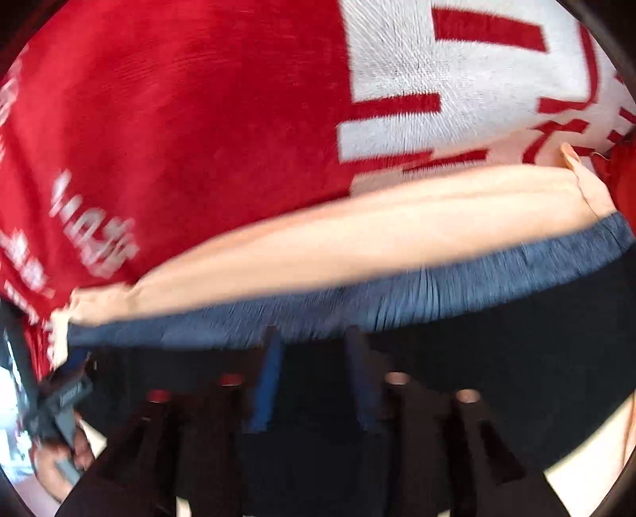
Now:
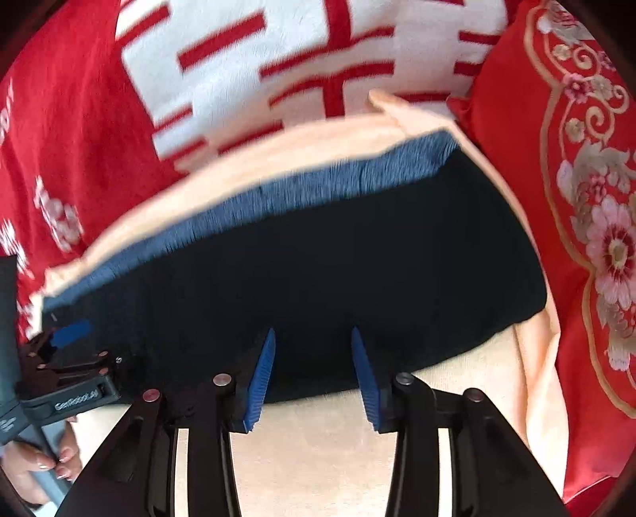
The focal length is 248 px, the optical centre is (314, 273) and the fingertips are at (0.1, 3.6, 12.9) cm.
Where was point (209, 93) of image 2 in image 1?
[471, 94]
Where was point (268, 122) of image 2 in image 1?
[478, 150]
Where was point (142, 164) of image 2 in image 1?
[299, 160]
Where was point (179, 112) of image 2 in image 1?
[408, 99]
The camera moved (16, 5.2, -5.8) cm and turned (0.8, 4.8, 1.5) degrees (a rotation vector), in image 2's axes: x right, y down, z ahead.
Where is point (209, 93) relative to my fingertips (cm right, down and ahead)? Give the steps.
In image 1: (471, 94)
Lens distortion: too large to triangulate
Depth by eye ~ 15.4 cm
Right of the camera ~ -8.9 cm
Down from the camera ~ -15.2 cm
Offset = (right, down, depth) - fingertips = (-8.9, -15.2, 15.4) - (0.1, 3.6, 12.9) = (-9.0, -18.8, 2.5) cm
Between the fingers? no
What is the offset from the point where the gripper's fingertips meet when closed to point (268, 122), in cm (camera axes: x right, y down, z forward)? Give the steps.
In image 1: (478, 150)
Lens distortion: too large to triangulate
Depth by eye ~ 19.8 cm
Right of the camera ~ -4.3 cm
Down from the camera ~ -14.1 cm
Offset = (right, down, depth) - fingertips = (-4.3, -14.1, 19.8) - (0.1, 3.6, 12.9) = (-4.4, -17.7, 6.9) cm
Between the fingers? no
